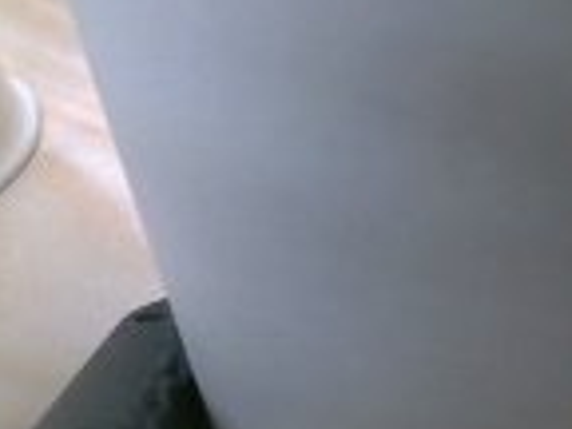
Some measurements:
closer one? point 45,291 / point 113,391
point 113,391

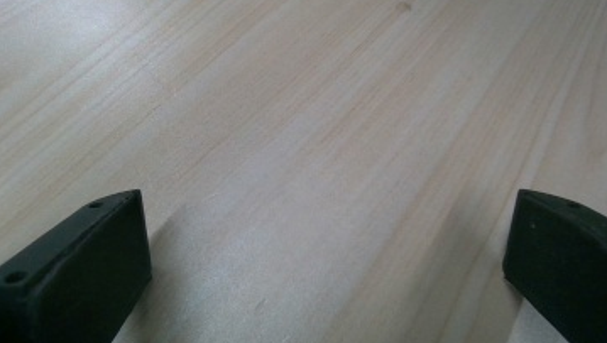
closer one? point 131,299 / point 404,0
point 131,299

